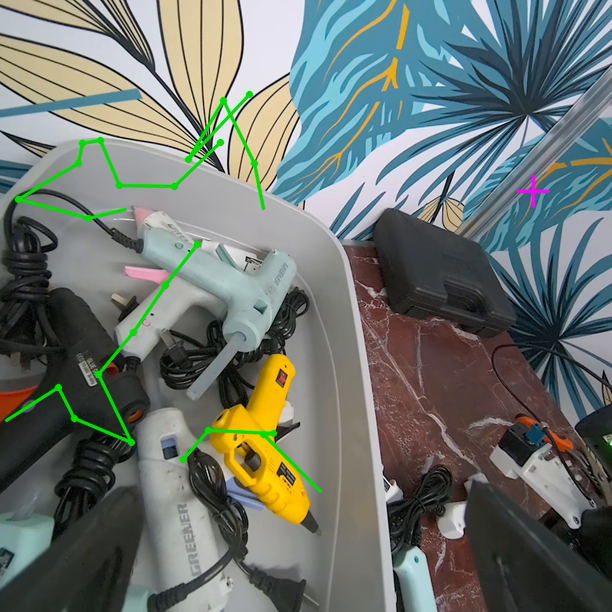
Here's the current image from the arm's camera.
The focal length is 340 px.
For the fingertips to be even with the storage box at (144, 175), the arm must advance 34.5 centimeters.
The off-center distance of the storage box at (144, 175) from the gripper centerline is 18.0 centimeters left.
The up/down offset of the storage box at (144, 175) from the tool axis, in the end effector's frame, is 3.5 centimeters up.
